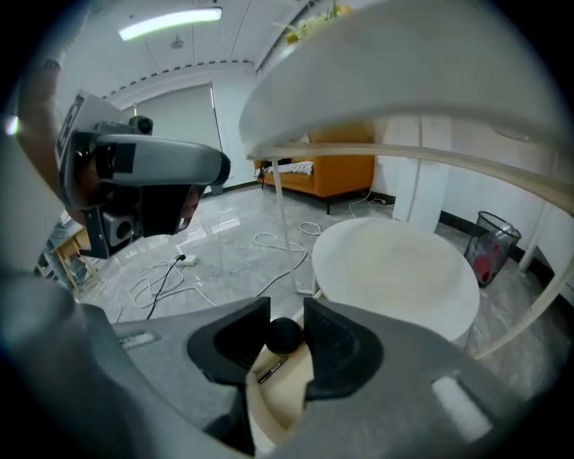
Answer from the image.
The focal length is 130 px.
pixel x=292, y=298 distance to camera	44.9 cm
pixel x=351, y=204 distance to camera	119.9 cm
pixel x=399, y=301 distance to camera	18.4 cm
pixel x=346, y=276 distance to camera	25.9 cm
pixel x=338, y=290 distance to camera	23.4 cm
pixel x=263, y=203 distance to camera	159.8 cm
